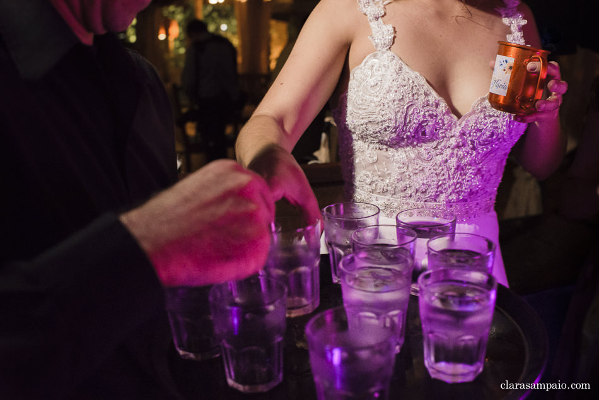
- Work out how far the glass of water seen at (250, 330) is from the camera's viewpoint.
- 0.753 m
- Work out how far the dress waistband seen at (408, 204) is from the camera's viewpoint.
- 1.305 m
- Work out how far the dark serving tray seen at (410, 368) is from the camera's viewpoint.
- 0.787 m
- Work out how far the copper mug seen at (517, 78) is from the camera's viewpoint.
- 1.013 m
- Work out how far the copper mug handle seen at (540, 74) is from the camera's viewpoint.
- 1.008 m
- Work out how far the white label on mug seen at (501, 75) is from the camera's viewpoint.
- 1.026 m
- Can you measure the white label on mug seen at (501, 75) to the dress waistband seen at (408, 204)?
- 0.358 m
